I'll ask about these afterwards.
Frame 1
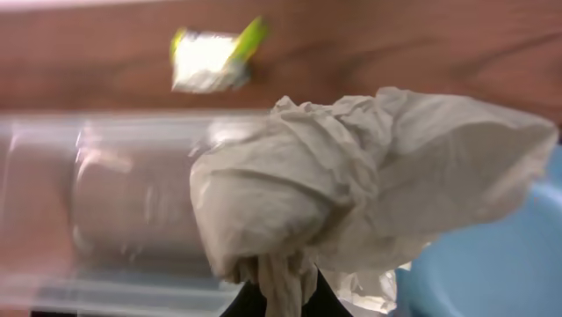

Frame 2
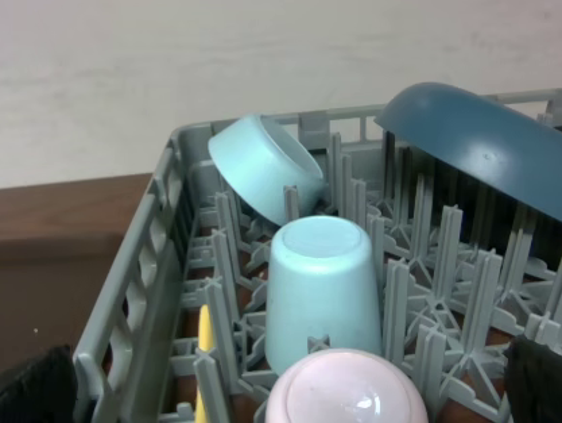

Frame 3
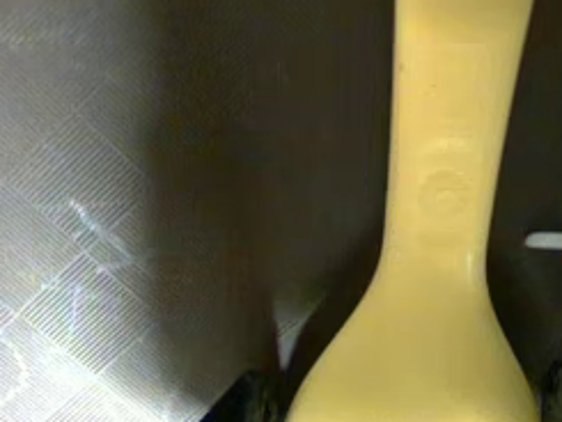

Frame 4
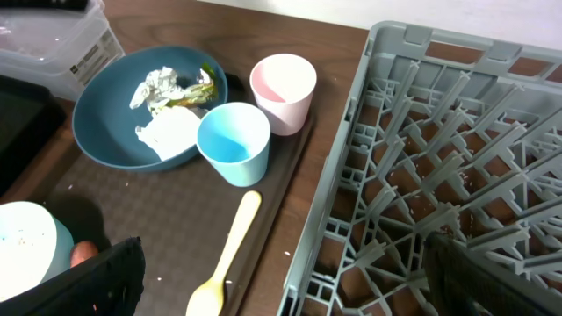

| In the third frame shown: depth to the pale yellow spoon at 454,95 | 2.9 inches. |
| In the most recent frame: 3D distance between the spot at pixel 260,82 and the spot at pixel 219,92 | 2.3 inches. |
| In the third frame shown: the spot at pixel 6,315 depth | 3.9 inches. |
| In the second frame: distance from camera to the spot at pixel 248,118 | 15.6 inches. |
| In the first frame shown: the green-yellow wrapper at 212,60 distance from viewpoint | 11.0 inches. |
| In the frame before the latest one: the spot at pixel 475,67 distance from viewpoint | 2.9 inches. |
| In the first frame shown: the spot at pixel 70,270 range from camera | 11.8 inches. |
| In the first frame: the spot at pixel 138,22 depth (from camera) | 12.7 inches. |
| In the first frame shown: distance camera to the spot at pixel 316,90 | 11.3 inches. |
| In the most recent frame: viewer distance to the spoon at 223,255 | 12.3 inches. |
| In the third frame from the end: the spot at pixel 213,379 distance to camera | 8.0 inches. |
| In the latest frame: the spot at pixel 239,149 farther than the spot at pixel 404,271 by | 2.9 inches. |
